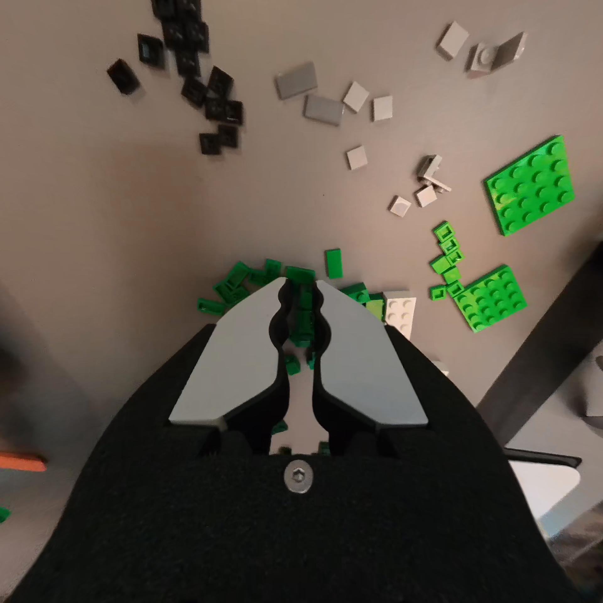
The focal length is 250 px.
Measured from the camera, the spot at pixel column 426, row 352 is 17.1 cm away.
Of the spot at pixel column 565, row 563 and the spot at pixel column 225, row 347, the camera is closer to the spot at pixel column 225, row 347.
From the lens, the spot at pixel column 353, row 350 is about 8.4 cm away.
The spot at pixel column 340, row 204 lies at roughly 12.8 cm from the camera.
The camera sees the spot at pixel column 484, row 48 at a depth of 9.8 cm.
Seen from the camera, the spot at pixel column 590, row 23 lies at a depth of 9.7 cm.
